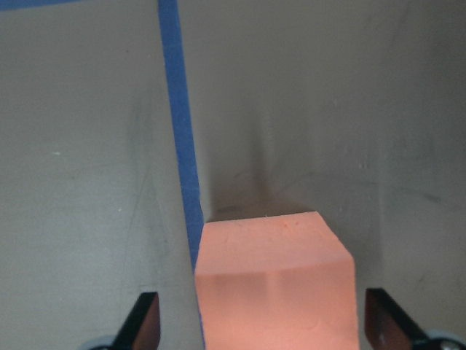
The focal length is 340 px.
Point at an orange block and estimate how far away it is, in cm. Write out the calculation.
Position in the image: (275, 288)
Opposite edges: (196, 288), (354, 279)
Size in pixels = √((354 − 196)² + (288 − 279)²) = 158 px
Real size ≈ 5.8 cm
Distance from the camera = focal length × real size ÷ size in pixels = 340 × 5.8 ÷ 158 = 12.5 cm
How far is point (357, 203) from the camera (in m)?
0.180
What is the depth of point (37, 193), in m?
0.180
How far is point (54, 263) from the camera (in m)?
0.188
